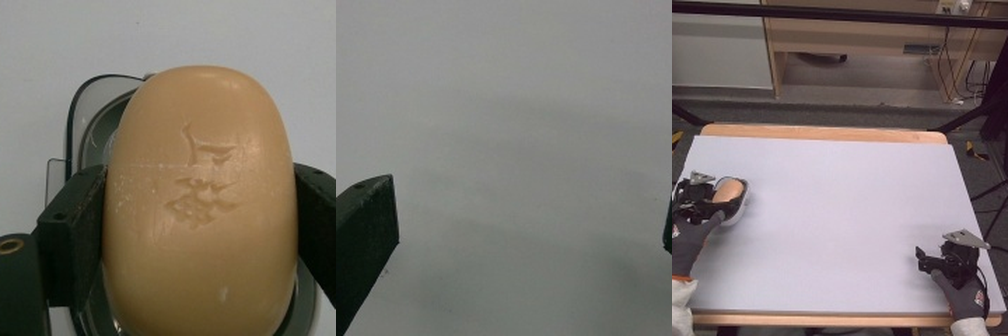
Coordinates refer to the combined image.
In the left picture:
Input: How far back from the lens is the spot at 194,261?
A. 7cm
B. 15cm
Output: A
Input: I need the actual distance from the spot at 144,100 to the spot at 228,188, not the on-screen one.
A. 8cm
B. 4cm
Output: B
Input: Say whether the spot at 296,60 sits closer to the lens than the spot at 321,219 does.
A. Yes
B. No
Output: B
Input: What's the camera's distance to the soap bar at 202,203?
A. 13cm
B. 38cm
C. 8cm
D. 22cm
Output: C
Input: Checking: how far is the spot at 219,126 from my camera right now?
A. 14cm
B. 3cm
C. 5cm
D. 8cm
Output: D
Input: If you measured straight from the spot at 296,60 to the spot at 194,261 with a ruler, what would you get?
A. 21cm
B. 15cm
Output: A
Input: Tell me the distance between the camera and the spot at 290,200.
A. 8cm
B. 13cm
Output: A
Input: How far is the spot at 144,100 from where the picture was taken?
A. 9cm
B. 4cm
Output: A
